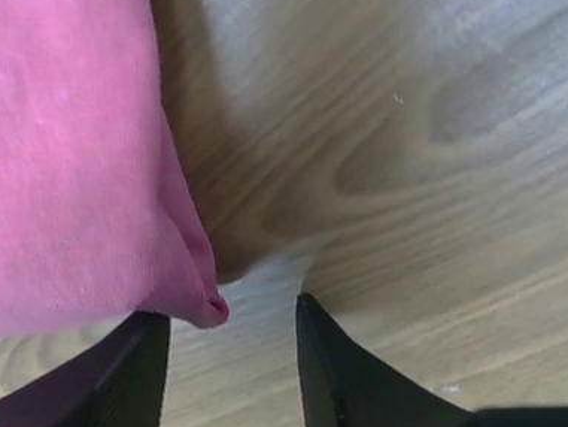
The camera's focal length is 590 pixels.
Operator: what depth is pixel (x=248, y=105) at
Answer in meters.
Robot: 0.13m
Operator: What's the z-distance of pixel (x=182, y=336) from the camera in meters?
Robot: 0.16m
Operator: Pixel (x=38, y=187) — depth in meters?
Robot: 0.13m
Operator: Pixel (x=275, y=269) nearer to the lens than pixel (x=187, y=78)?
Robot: no
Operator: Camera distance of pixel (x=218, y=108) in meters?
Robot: 0.13m
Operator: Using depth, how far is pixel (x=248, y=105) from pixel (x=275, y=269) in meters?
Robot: 0.04m
